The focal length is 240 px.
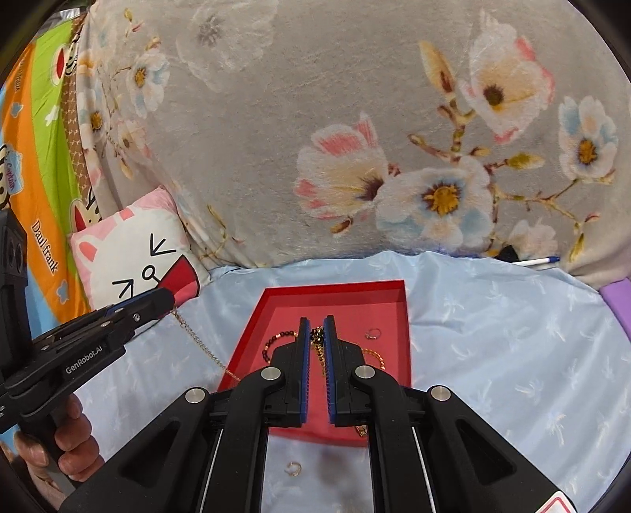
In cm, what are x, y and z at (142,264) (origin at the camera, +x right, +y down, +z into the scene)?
(-42.0, -0.2, 47.9)

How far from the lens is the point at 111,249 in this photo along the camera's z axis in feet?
1.451

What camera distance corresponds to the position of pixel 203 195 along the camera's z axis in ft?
1.649

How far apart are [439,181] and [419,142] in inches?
2.89

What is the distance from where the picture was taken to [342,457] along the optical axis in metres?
0.214

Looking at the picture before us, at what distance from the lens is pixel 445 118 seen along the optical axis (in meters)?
0.264

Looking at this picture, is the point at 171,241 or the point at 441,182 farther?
the point at 171,241

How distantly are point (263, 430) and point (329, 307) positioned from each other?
370 millimetres

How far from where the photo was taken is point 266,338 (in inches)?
15.60

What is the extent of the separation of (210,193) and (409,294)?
457 mm

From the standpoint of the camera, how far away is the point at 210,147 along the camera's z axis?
0.408 m

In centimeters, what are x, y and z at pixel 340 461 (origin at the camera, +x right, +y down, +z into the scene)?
(2.6, 22.3, 21.1)

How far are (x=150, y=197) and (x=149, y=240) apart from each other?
0.494 feet

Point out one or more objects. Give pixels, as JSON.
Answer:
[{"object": "pen", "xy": [538, 261]}, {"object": "dark bead bracelet", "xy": [275, 343]}, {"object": "beaded chain", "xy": [318, 334]}, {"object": "loose gold chain", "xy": [375, 355]}]

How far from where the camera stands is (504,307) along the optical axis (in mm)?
294

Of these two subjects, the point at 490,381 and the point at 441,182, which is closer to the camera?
the point at 490,381

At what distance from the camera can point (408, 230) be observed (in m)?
0.431

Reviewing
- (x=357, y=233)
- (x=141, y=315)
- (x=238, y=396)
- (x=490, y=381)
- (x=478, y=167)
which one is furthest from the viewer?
(x=357, y=233)
